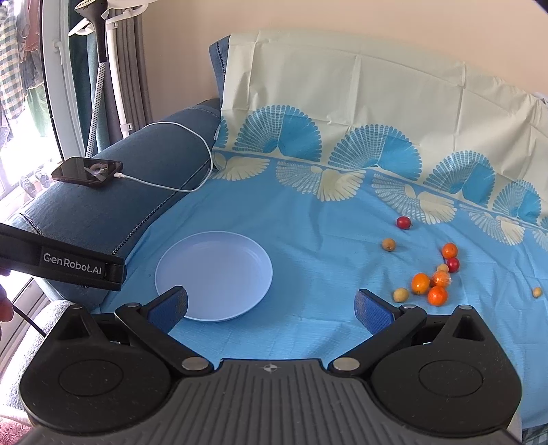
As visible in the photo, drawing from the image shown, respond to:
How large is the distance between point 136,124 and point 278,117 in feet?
2.21

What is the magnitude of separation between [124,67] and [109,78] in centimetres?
13.7

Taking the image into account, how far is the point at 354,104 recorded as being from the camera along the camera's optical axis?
624 mm

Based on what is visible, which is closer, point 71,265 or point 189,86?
point 71,265

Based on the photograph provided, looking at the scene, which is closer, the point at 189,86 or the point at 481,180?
the point at 481,180

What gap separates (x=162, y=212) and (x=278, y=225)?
0.863ft

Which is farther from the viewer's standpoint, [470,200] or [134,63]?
[134,63]

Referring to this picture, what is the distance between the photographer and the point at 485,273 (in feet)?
1.37

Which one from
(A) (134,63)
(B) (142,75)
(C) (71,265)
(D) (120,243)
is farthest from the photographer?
(B) (142,75)

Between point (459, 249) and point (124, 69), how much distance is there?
1.23m

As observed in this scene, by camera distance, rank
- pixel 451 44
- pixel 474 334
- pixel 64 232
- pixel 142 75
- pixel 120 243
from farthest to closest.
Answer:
pixel 142 75 → pixel 451 44 → pixel 120 243 → pixel 64 232 → pixel 474 334

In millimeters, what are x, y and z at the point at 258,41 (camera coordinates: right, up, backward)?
(-38, 551, -604)

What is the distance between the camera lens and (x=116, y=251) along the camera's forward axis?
0.42m

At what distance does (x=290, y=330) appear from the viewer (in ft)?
1.17

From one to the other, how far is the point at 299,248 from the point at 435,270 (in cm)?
28.8

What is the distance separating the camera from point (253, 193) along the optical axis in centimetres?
63.7

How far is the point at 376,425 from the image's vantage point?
3.6 cm

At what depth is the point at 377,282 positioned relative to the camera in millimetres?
423

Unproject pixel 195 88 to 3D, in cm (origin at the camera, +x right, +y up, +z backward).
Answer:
(-31.0, 57.3, -89.6)

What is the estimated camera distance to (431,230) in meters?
0.53

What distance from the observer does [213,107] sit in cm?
76.9

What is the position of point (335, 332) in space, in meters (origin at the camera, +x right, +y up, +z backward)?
(0.094, -0.150, -0.347)
